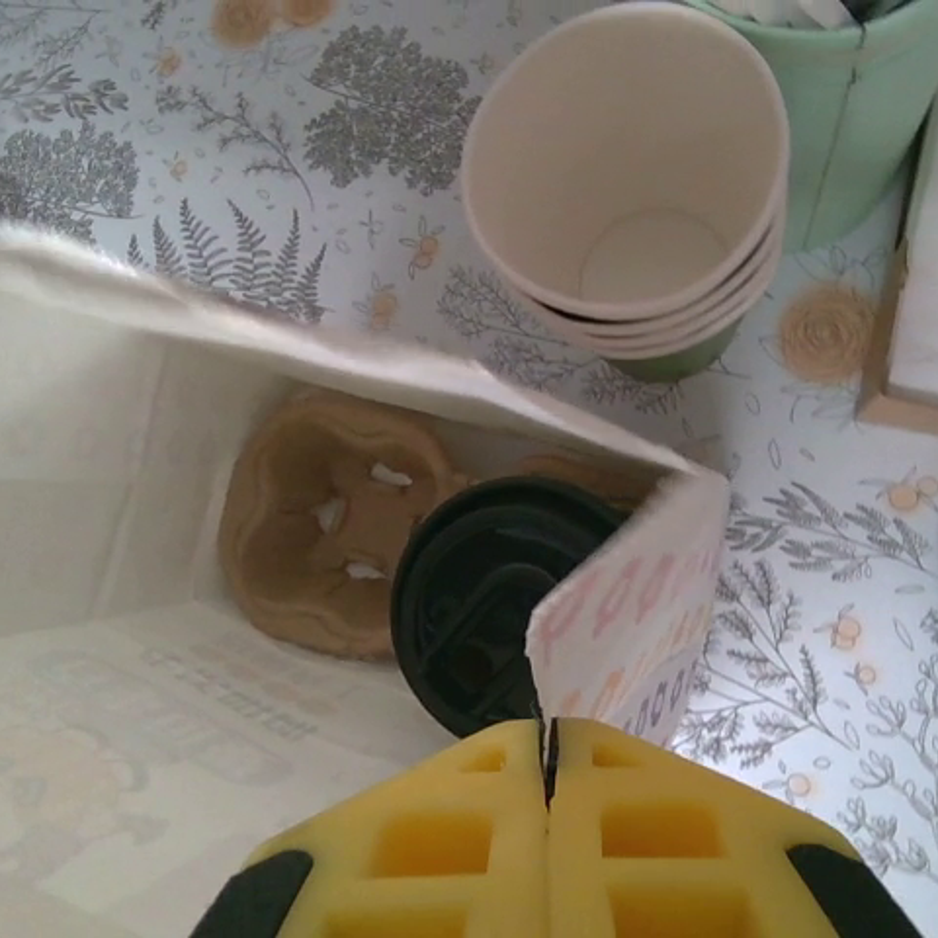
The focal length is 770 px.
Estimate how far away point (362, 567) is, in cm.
33.6
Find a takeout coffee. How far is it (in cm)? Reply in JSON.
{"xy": [487, 595], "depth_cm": 23.0}
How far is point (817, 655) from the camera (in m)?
0.325
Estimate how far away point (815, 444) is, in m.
0.333
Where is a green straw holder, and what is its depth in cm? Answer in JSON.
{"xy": [868, 108], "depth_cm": 23.2}
